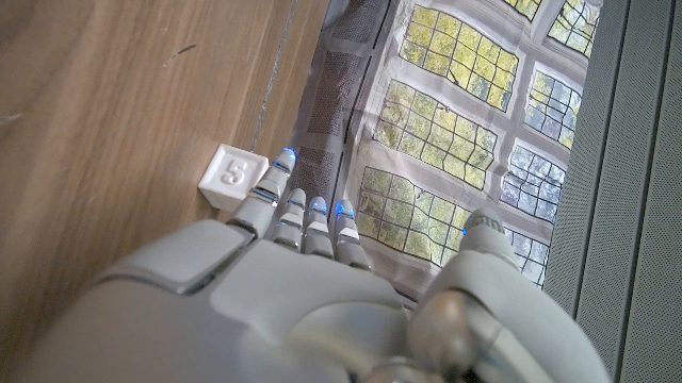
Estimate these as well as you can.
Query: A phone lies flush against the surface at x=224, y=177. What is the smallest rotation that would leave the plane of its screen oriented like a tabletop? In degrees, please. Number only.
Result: 88
